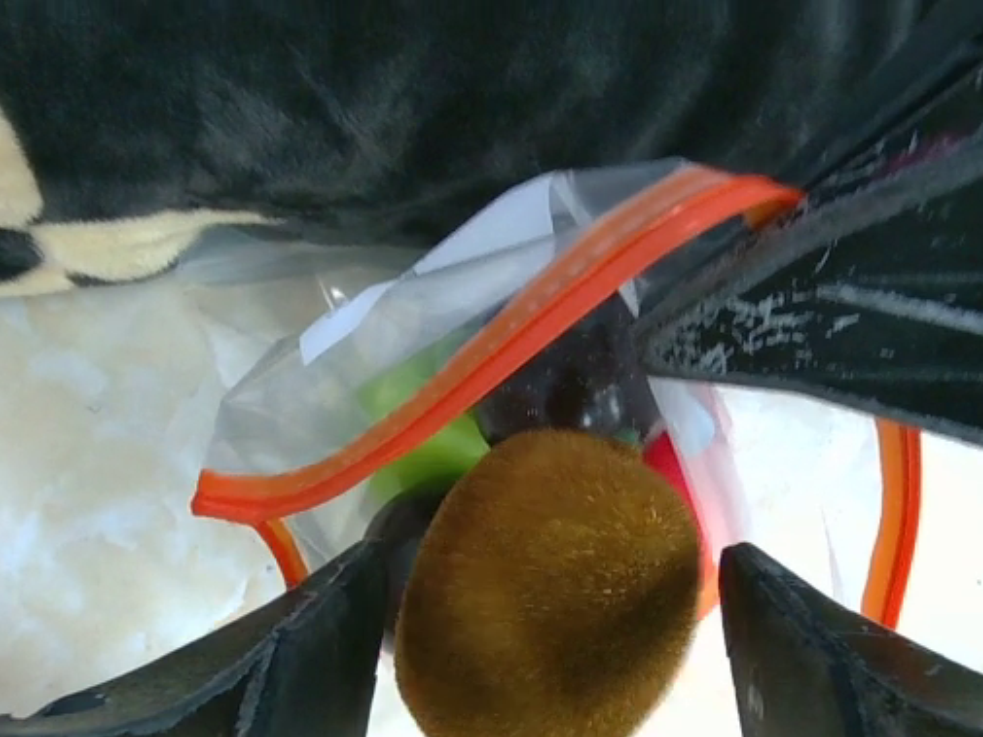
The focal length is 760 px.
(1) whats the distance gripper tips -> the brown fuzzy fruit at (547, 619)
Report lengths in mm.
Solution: Approx. 21 mm
